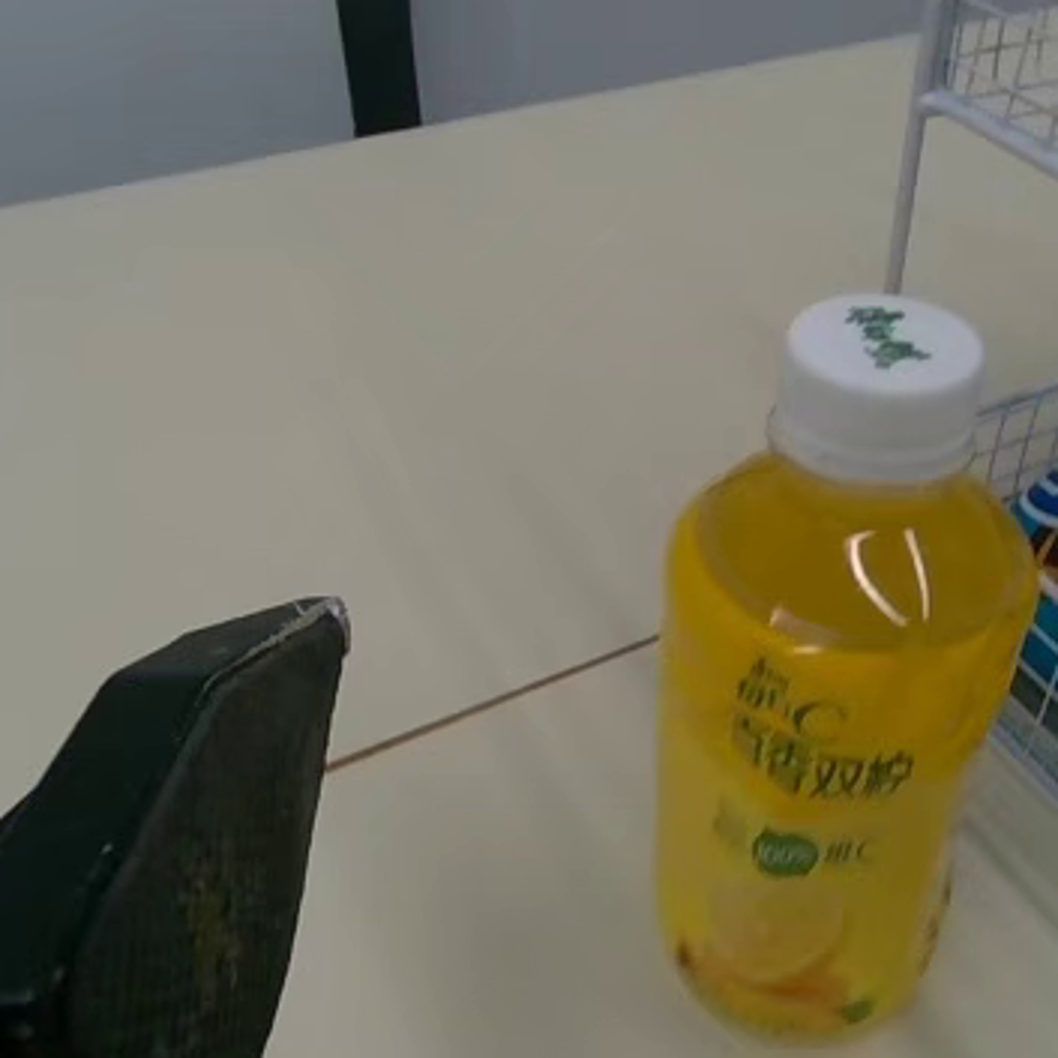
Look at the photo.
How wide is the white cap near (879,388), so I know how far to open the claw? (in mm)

28 millimeters.

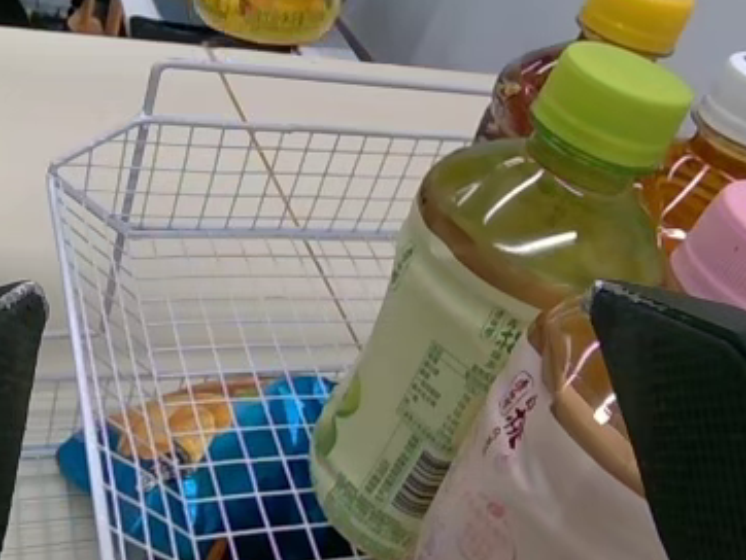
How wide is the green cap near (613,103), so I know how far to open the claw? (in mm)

29 millimeters.

